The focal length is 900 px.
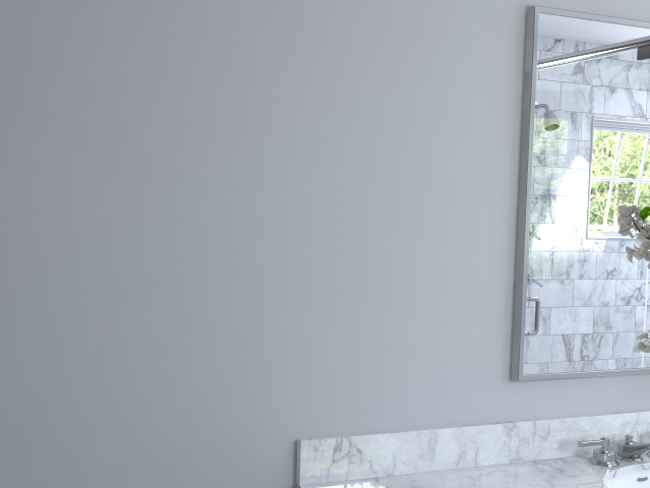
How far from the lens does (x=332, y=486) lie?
2140mm

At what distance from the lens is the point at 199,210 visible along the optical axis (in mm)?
2024

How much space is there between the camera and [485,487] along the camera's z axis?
85.5 inches

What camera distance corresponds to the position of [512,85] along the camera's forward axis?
2357mm

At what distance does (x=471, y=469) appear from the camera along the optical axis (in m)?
2.32

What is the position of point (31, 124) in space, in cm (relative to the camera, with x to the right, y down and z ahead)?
(-61, -25, 187)

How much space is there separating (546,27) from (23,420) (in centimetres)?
160

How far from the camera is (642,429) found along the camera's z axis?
258 centimetres

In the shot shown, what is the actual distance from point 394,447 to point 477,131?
83 centimetres

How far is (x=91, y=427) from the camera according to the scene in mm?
1942

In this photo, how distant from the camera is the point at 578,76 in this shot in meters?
2.41

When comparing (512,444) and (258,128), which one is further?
(512,444)

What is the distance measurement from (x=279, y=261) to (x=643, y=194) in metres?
1.09

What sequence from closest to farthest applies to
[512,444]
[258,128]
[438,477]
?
[258,128] → [438,477] → [512,444]

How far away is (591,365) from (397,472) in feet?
2.12

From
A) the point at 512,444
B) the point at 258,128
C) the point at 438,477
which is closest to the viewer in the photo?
the point at 258,128

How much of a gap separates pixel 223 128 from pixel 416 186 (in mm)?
519

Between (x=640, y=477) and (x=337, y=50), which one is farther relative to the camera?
(x=640, y=477)

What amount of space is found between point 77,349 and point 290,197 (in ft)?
1.94

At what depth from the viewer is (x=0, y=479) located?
187 cm

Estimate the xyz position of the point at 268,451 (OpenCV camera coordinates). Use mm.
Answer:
(-135, 492, 2119)

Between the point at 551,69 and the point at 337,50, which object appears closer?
the point at 337,50

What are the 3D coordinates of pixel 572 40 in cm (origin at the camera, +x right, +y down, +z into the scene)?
(65, -54, 240)
